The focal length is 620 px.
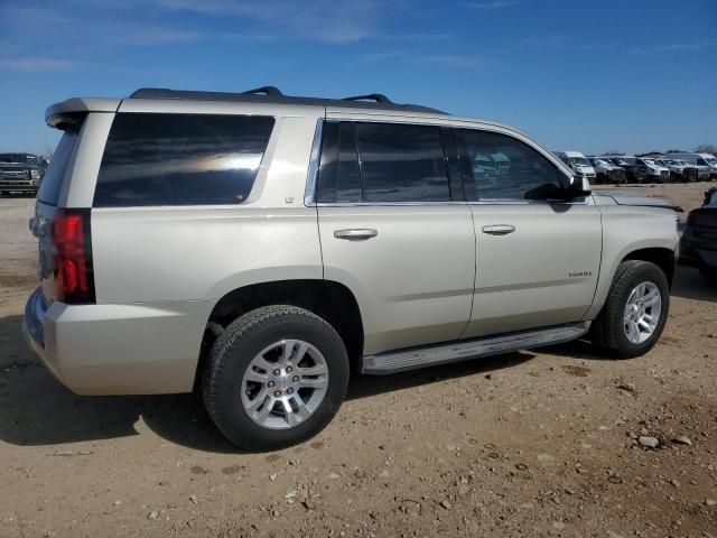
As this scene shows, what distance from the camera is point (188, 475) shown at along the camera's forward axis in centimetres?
321

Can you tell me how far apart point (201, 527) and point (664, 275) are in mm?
4160

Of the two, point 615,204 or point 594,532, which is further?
point 615,204

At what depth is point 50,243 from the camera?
3.04 meters

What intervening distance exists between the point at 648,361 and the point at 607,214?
1269 mm

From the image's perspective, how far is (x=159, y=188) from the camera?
124 inches

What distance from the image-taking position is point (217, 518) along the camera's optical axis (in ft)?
9.31

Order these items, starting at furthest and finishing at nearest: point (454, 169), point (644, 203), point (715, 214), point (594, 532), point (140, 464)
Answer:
point (715, 214) → point (644, 203) → point (454, 169) → point (140, 464) → point (594, 532)

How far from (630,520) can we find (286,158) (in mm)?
2483

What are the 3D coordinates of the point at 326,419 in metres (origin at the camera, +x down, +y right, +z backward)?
(0.87, -0.19, -3.59)

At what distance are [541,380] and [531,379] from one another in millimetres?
71

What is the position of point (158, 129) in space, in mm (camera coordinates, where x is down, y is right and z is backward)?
(-717, -1028, -3178)

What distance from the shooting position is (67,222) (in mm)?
2934

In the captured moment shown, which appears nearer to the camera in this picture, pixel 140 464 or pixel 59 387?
pixel 140 464

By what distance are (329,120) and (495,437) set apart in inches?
82.7

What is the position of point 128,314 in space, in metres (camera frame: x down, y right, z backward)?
(0.22, -1.12, -3.01)

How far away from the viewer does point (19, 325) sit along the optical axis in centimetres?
577

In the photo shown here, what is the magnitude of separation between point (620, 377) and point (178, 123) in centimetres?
353

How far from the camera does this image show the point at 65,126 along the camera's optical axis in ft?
11.2

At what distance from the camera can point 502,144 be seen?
14.3ft

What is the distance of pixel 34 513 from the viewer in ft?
9.39

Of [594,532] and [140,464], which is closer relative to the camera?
[594,532]

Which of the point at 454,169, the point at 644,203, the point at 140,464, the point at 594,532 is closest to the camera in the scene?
the point at 594,532
